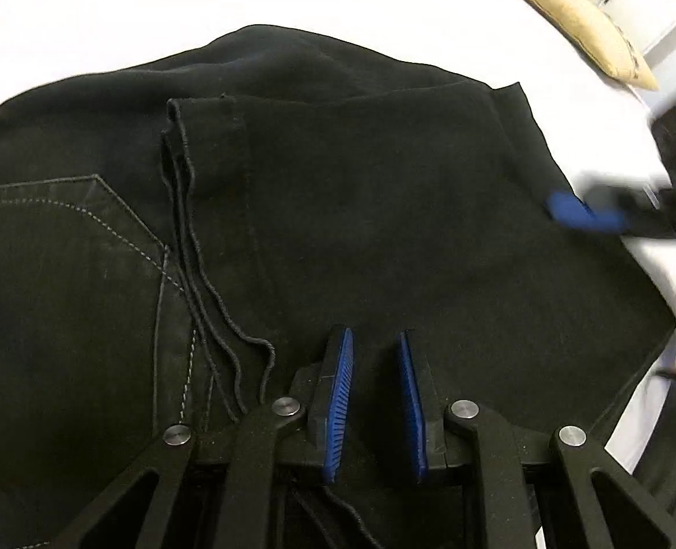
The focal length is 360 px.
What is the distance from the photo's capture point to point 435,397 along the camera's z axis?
0.082 meters

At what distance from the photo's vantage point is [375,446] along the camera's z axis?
0.111 metres

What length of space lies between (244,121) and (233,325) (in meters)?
0.080

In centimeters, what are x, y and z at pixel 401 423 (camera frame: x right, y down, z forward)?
(2.1, 5.2, 11.5)

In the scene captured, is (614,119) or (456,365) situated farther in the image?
(614,119)

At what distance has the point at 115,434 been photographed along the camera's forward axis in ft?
0.293

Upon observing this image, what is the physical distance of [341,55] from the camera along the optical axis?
17.7 cm

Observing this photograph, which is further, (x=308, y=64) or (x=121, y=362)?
(x=308, y=64)

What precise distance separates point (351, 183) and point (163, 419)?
113 mm

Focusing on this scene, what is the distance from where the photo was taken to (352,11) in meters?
0.265

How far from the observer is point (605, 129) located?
365 mm

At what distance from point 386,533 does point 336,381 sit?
6.5 centimetres

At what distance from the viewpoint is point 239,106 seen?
132 millimetres

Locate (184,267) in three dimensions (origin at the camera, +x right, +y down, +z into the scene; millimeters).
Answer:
(-53, -2, 116)

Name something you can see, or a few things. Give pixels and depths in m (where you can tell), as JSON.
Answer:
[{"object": "yellow cushion", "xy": [580, 29], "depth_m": 0.457}, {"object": "stitched back pocket", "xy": [38, 253]}, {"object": "black pants", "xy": [355, 201], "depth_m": 0.141}]

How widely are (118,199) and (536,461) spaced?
0.154 m

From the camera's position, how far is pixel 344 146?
14.8 centimetres

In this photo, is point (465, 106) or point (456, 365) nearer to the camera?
point (456, 365)
